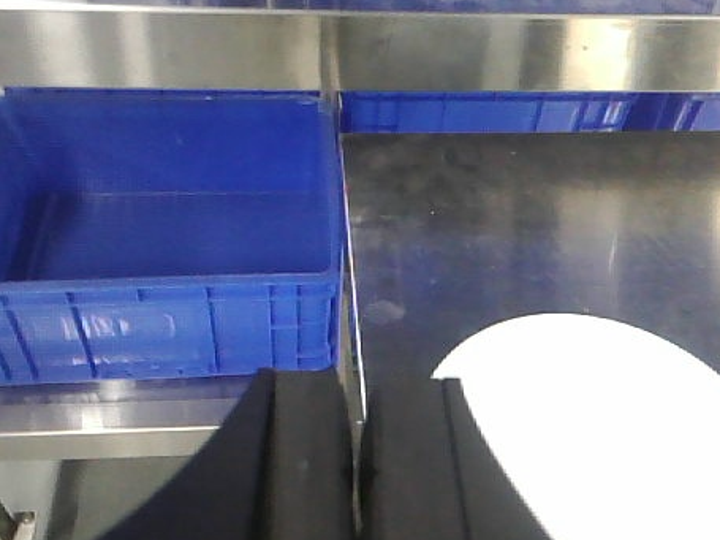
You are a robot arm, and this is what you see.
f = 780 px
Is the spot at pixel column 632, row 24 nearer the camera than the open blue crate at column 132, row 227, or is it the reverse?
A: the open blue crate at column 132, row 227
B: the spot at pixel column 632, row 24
B
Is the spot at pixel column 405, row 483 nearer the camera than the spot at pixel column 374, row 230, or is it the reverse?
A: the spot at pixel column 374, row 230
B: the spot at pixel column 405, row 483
B
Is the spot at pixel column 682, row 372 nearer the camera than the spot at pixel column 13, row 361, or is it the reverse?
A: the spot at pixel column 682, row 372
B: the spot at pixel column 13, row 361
A
